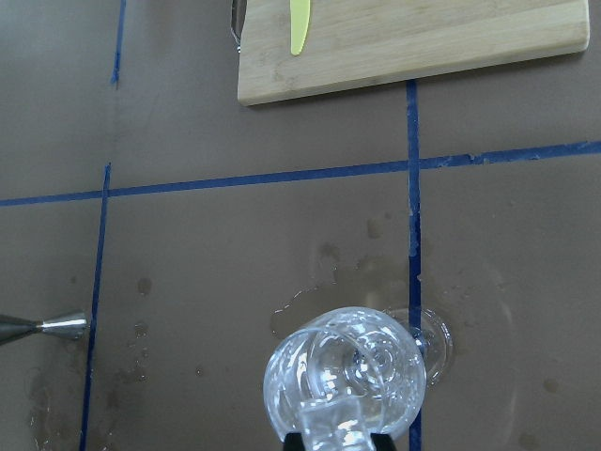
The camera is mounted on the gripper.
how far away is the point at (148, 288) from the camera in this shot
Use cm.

About 51.7 centimetres.

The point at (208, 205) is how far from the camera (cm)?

About 49.6 centimetres.

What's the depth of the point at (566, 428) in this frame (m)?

About 0.323 metres.

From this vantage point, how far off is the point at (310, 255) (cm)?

About 43.3 centimetres.

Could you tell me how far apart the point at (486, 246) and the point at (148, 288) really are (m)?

About 0.375 metres.

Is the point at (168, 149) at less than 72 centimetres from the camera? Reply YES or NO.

YES.

